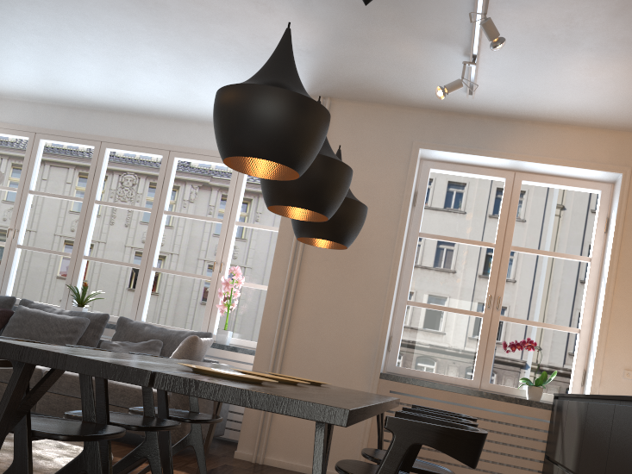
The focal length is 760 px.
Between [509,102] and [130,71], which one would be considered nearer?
[509,102]

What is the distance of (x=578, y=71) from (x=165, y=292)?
197ft

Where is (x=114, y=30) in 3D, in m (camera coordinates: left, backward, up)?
(1.40, -5.36, 1.42)

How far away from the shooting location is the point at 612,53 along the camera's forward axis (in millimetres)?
4385

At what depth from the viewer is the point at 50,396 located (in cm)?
521

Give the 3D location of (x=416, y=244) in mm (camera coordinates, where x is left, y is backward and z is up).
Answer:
(-759, -5825, -59)

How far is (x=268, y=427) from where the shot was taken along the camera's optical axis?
547 centimetres

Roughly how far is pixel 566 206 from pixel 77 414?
53037 millimetres

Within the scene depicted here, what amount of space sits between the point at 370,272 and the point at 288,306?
0.65 meters

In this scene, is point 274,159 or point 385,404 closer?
point 274,159

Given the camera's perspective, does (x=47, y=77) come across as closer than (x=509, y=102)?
No

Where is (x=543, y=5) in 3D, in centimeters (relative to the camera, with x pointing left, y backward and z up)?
(-116, -402, 118)

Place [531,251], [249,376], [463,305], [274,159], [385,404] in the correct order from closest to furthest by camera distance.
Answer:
1. [274,159]
2. [249,376]
3. [385,404]
4. [531,251]
5. [463,305]

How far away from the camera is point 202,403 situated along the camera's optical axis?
5.27 metres

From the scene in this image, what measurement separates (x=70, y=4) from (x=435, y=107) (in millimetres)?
2617

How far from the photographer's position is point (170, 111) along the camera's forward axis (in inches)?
275

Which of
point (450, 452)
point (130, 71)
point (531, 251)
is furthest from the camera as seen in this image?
point (130, 71)

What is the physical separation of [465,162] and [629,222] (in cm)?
125

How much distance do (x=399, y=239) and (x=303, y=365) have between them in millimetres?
1164

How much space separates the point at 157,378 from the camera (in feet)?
6.66

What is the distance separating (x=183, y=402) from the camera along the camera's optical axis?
5056 millimetres

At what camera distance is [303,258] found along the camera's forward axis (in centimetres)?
570

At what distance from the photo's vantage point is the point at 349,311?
557 cm
